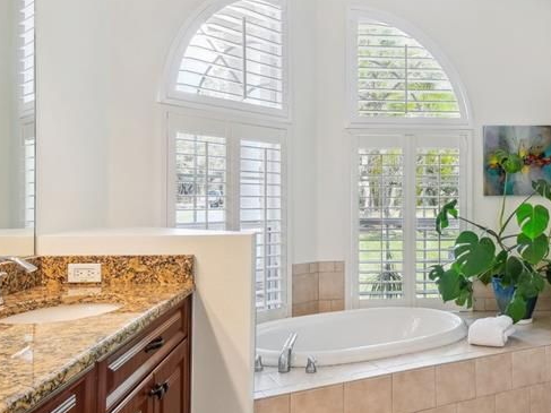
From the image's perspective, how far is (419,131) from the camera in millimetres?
3802

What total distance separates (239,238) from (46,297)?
68cm

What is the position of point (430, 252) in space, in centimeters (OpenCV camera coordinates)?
(106, 32, 378)

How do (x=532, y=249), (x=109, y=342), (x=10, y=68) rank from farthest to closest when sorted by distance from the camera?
(x=532, y=249) → (x=10, y=68) → (x=109, y=342)

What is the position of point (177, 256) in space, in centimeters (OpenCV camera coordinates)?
(-36, 19, 227)

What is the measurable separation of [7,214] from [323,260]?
2.09 metres

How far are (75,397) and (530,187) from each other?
3209 mm

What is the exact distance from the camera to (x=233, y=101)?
11.2 feet

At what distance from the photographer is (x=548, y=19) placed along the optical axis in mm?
3726

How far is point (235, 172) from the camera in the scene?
342 centimetres

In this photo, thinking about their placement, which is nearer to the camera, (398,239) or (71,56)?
(71,56)

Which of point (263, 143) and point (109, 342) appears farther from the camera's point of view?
point (263, 143)

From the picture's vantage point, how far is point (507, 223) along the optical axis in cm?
365

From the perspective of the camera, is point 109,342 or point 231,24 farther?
point 231,24

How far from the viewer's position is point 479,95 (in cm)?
379

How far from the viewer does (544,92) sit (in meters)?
3.73

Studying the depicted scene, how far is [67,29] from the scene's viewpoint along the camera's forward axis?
8.65ft

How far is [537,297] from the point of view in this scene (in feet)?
10.9

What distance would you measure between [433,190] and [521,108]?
2.77ft

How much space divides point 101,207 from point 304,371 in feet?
4.09

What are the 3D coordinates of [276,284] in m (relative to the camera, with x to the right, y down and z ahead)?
(0.02, 0.48, 3.59)

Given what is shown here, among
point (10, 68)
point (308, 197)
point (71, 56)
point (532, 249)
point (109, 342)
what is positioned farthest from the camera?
point (308, 197)

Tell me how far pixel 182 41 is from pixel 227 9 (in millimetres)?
390
